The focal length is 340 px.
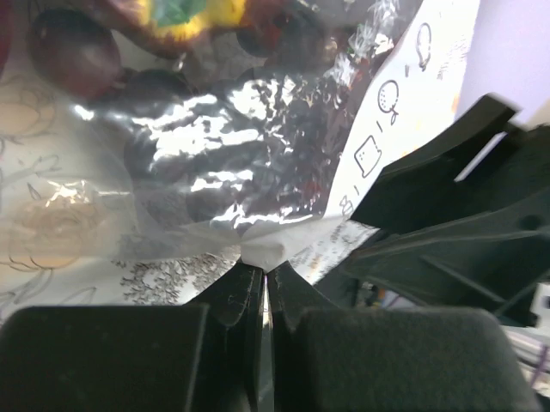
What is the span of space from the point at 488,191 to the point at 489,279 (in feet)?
0.164

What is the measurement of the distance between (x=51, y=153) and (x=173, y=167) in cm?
4.6

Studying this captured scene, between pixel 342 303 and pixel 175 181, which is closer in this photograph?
pixel 175 181

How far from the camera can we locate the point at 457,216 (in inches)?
7.97

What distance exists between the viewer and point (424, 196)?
20.9cm

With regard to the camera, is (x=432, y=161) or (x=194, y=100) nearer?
(x=194, y=100)

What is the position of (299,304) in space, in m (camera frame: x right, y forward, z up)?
(0.007, 0.080, -0.023)

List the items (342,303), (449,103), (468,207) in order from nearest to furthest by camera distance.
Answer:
1. (468,207)
2. (342,303)
3. (449,103)

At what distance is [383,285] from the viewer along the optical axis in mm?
166

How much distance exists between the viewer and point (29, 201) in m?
0.103

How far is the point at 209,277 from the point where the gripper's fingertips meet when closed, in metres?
0.045

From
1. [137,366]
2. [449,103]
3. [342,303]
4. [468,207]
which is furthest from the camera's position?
[449,103]

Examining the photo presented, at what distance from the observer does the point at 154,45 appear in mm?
123

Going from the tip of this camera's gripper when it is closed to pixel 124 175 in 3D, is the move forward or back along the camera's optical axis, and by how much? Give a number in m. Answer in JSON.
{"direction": "back", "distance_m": 0.023}

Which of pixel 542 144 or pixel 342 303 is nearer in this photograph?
pixel 542 144

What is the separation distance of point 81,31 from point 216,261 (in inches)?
4.56

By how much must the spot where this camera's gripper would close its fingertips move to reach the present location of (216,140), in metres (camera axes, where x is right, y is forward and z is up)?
(-0.022, 0.002, 0.049)

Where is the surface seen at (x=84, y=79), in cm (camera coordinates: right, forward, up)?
(-5.9, 10.8, 4.2)

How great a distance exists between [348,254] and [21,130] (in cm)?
28.1

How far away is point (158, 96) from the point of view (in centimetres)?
13.1

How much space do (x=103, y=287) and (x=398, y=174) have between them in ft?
0.535

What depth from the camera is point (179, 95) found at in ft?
0.452

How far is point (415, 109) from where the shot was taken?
0.376 meters

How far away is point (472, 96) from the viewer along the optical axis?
555 mm

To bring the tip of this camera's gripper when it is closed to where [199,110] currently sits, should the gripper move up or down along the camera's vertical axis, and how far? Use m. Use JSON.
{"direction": "up", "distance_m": 0.061}

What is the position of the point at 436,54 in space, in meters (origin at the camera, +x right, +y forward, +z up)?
(0.198, 0.391, 0.181)

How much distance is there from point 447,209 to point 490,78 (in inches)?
17.91
